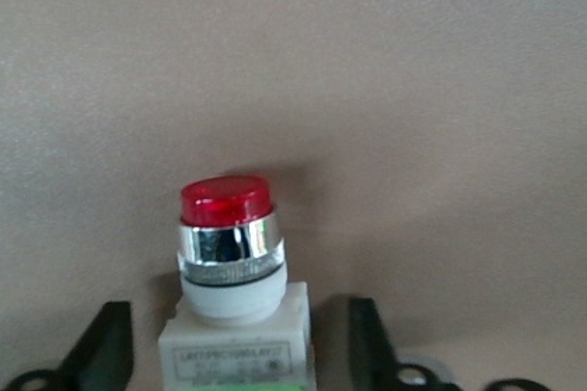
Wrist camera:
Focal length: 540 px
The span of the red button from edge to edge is 0.9 inches.
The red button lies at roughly 5.3 inches from the camera.
